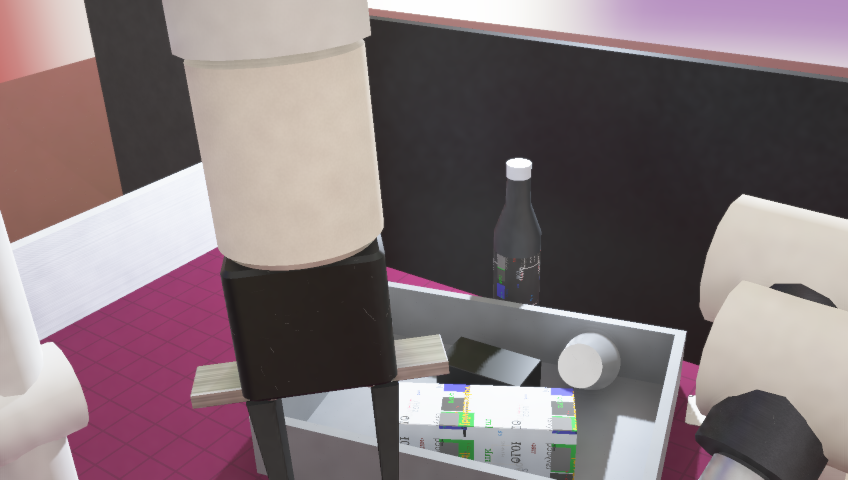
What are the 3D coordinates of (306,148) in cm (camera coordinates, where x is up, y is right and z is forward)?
(2.7, -3.5, 26.1)

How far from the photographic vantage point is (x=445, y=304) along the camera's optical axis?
1095 mm

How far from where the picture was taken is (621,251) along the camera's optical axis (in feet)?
4.465

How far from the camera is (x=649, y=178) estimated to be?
128.4 cm

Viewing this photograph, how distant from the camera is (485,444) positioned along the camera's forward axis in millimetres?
878

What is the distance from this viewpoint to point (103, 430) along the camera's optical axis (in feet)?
3.249

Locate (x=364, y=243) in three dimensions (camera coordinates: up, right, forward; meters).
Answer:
(-0.001, -0.019, 0.283)

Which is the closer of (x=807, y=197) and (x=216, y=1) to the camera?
(x=216, y=1)

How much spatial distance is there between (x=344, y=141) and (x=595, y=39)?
5.458 metres

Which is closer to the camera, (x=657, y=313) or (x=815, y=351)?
(x=815, y=351)

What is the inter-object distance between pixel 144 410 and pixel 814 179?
89.6cm

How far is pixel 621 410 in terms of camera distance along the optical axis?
0.991 meters

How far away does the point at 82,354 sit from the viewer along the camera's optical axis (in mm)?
1129

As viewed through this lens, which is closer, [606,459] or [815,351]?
[815,351]

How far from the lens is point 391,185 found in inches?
62.49

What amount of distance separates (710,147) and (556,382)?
1.377ft

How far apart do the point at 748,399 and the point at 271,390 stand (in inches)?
13.11
